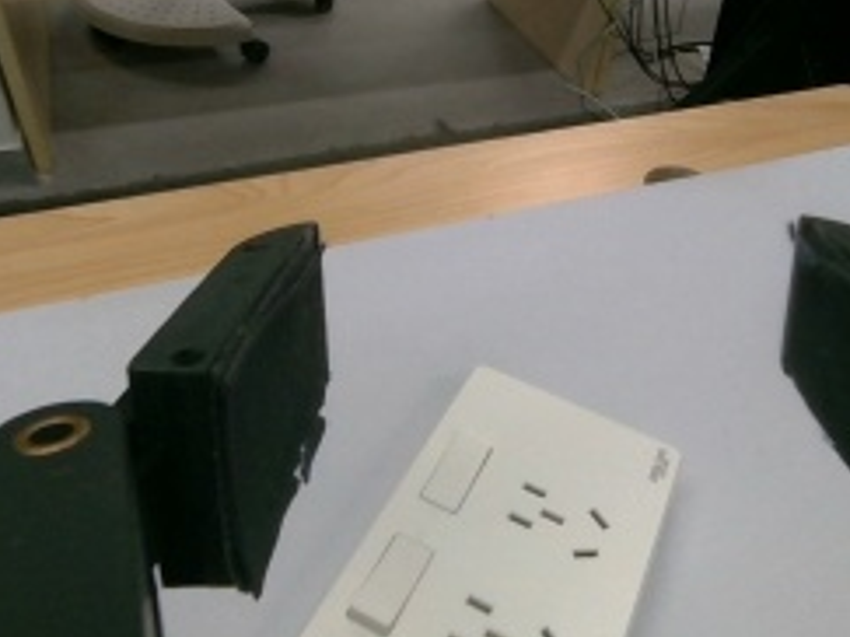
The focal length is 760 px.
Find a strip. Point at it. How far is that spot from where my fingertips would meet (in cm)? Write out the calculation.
Where the fingertips would meet: pixel (544, 278), depth ≈ 11.4 cm
Strip: pixel (508, 526), depth ≈ 24.7 cm
Ahead = object depth - fingertip depth = 24.7 - 11.4 = 13.3 cm
Right of the fingertips ≈ 0.0 cm
Down from the fingertips ≈ 9.0 cm
Distance = √(ahead² + right² + down²) = √(13.3² + 0.0² + 9.0²) = 16.1 cm
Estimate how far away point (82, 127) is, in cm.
152.8
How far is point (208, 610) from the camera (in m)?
0.242
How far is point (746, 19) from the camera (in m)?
1.454
